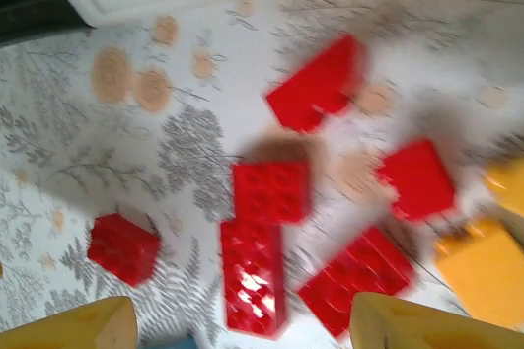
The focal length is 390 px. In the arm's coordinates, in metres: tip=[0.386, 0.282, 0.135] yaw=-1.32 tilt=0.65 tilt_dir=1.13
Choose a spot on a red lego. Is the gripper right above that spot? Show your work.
Red lego: at (370, 266)
Going straight down, the gripper lands at: (358, 223)
Offset right in the image ≈ 0.010 m
Offset up in the image ≈ -0.015 m
Image right, in the arm's axes = (cos(yaw), sin(yaw)) = (cos(-1.32), sin(-1.32)) = (0.248, -0.969)
Image up, in the arm's axes = (-sin(yaw), cos(yaw)) = (0.969, 0.248)
Move = offset right × image right + offset up × image up = 0.010 × (0.248, -0.969) + (-0.015) × (0.969, 0.248) = (-0.012, -0.013) m
Target = tip + move = (0.386, 0.282) + (-0.012, -0.013) = (0.374, 0.269) m
Distance to move = √((-0.012)² + (-0.013)²) = 0.018 m
Lined up (within 0.02 m)? 0.018 < 0.02, so yes
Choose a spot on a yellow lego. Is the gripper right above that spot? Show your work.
Yellow lego: at (499, 286)
Going straight down, the gripper lands at: (358, 223)
Offset right in the image ≈ 0.059 m
Offset up in the image ≈ -0.018 m
Image right, in the arm's axes = (cos(yaw), sin(yaw)) = (cos(-1.32), sin(-1.32)) = (0.248, -0.969)
Image up, in the arm's axes = (-sin(yaw), cos(yaw)) = (0.969, 0.248)
Move = offset right × image right + offset up × image up = 0.059 × (0.248, -0.969) + (-0.018) × (0.969, 0.248) = (-0.003, -0.062) m
Target = tip + move = (0.386, 0.282) + (-0.003, -0.062) = (0.383, 0.220) m
Distance to move = √((-0.003)² + (-0.062)²) = 0.062 m
Lined up (within 0.02 m)? 0.062 ≥ 0.02, so no
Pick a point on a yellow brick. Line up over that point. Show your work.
Yellow brick: at (519, 184)
Going straight down, the gripper lands at: (358, 223)
Offset right in the image ≈ 0.063 m
Offset up in the image ≈ 0.025 m
Image right, in the arm's axes = (cos(yaw), sin(yaw)) = (cos(-1.32), sin(-1.32)) = (0.248, -0.969)
Image up, in the arm's axes = (-sin(yaw), cos(yaw)) = (0.969, 0.248)
Move = offset right × image right + offset up × image up = 0.063 × (0.248, -0.969) + 0.025 × (0.969, 0.248) = (0.040, -0.055) m
Target = tip + move = (0.386, 0.282) + (0.040, -0.055) = (0.426, 0.227) m
Distance to move = √(0.040² + (-0.055)²) = 0.068 m
Already lined up (within 0.02 m)? 0.068 ≥ 0.02, so no
